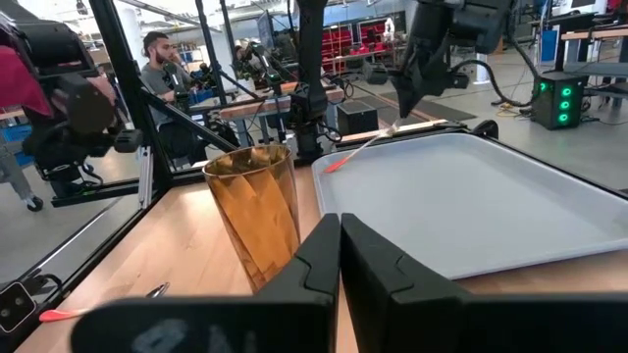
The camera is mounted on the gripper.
**From this vantage point, how far off is the point at 97,181? Reply in plain English.**
Close to 84.4 centimetres.

**Tell me how far into the scene the point at 584,106 sits, measured from the camera. Reply in plain English.**
331.3 centimetres from the camera.

**how far away is the point at 430,145 from the camera in this shot
Reply in plain English.**
It's about 72.1 centimetres away.

**Distance of the point at 331,139 from the lens? Reply in plain English.**
Roughly 80.8 centimetres from the viewpoint.

**In terms of depth, which comes first from the camera: the point at 78,223 or the point at 177,239? Reply in plain English.**
The point at 177,239 is in front.

